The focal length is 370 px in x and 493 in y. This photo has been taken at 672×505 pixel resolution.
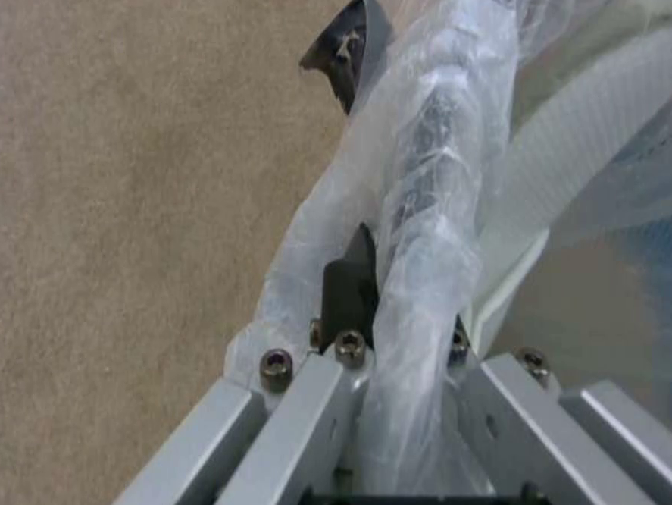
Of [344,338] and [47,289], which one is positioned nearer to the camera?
[344,338]

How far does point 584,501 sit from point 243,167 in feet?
1.344

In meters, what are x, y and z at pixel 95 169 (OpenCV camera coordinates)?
(-0.259, -0.067, 0.396)

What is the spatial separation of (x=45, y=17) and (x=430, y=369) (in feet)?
1.707

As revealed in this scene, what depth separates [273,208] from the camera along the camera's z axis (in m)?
0.427

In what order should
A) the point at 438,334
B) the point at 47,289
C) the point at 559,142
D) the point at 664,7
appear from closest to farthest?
the point at 438,334 < the point at 664,7 < the point at 559,142 < the point at 47,289

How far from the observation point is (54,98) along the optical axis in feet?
1.311

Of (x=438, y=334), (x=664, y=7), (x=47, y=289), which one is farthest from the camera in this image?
(x=47, y=289)

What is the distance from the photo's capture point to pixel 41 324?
363 millimetres

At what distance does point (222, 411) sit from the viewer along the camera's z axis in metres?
0.079

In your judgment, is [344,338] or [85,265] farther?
[85,265]

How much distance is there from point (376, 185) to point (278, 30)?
39.4 cm

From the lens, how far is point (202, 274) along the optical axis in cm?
40.0

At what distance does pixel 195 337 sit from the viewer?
38.9cm

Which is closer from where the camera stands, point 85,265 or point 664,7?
point 664,7

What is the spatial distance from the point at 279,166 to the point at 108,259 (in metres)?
0.196

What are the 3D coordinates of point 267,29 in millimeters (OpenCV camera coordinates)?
(-86, -211, 465)

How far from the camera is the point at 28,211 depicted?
1.237ft

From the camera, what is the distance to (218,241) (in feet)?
1.342

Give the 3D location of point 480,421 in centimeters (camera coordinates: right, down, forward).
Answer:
(3.6, 3.1, 9.0)

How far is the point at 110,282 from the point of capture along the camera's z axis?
1.251ft

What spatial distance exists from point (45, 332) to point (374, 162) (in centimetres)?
38.5

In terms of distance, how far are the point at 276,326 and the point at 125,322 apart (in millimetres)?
312
